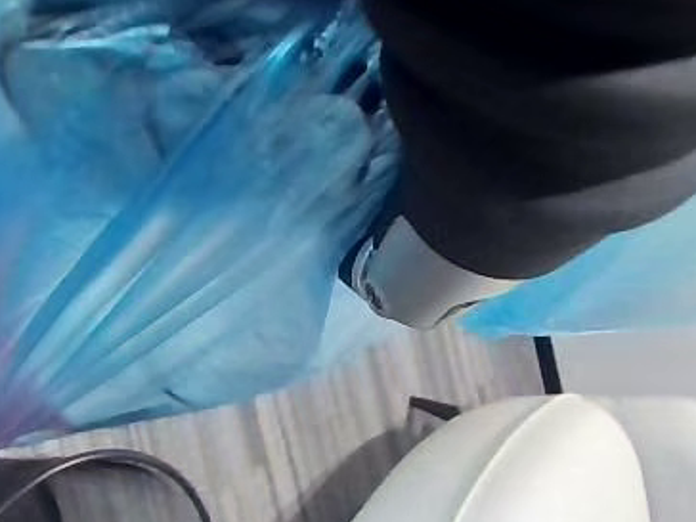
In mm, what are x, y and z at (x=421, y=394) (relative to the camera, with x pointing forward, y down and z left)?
(1233, 278, -155)

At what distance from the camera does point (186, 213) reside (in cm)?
11.7

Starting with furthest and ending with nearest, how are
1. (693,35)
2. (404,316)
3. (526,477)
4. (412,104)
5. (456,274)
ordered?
(526,477) → (404,316) → (456,274) → (412,104) → (693,35)

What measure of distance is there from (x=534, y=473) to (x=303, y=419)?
36.5 cm

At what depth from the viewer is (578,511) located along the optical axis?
763mm

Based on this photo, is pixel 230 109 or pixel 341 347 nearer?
pixel 230 109

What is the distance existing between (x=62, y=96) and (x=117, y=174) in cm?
1.7

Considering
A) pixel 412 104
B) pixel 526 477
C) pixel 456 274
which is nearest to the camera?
pixel 412 104

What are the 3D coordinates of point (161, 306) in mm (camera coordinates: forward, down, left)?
(128, 10, 41)

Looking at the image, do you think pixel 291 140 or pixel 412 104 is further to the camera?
pixel 291 140

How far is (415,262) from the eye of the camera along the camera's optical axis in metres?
0.101

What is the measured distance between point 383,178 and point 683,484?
1048mm

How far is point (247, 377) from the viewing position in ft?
0.441

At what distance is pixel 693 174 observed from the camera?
61 millimetres

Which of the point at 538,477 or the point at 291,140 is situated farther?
the point at 538,477

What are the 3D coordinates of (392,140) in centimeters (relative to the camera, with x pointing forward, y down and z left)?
(10.8, -2.3, -0.9)

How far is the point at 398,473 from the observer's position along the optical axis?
857 mm

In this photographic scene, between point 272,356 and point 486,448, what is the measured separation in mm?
769

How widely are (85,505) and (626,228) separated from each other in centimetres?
75.7

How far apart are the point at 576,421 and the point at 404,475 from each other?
0.936ft

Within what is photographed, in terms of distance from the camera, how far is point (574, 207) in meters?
0.066

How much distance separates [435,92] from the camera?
2.41 inches

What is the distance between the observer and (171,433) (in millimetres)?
783
